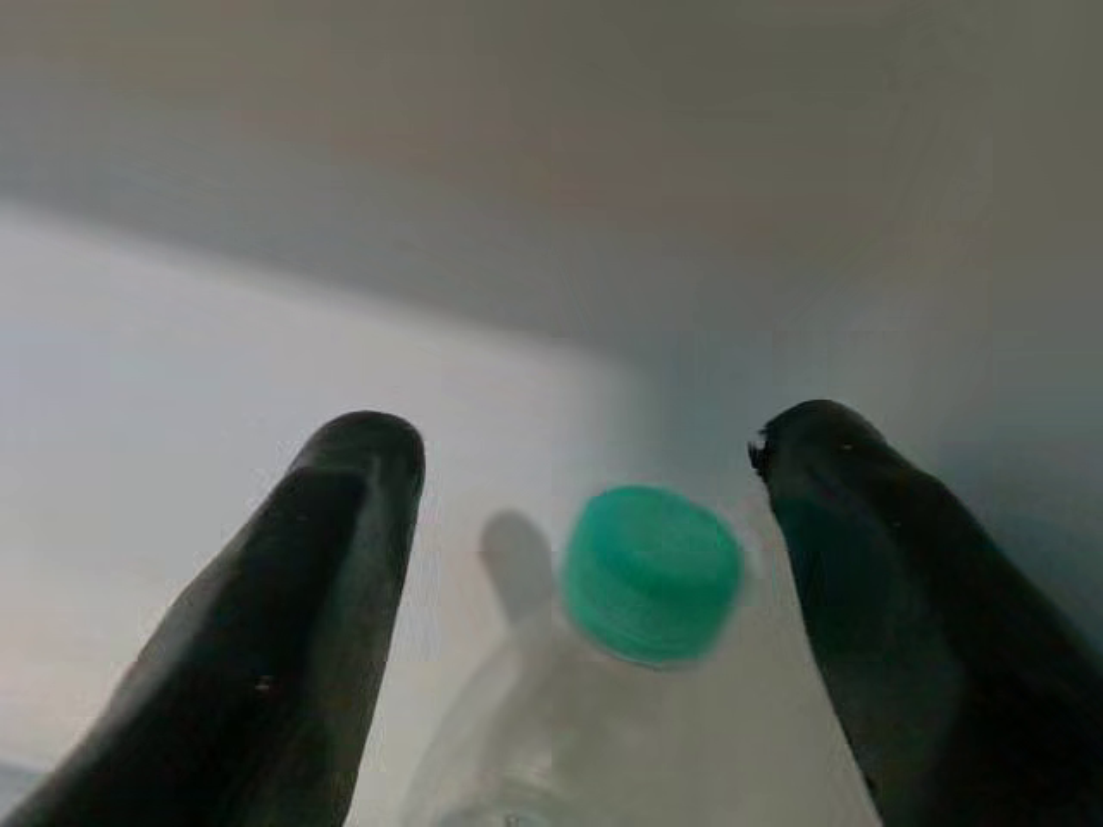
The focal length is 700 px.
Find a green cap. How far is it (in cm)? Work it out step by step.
Pixel: (652, 576)
Endpoints: (618, 656), (681, 497)
Size in the image = sqrt((681 - 618)**2 + (656 - 497)**2) = 171 px
True size ~ 2.6 cm
Distance from the camera = focal length * true size / size in the image = 700 * 2.6 / 171 = 10.6 cm
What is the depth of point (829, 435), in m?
0.087
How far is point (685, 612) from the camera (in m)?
0.099
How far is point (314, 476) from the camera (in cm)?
7.5
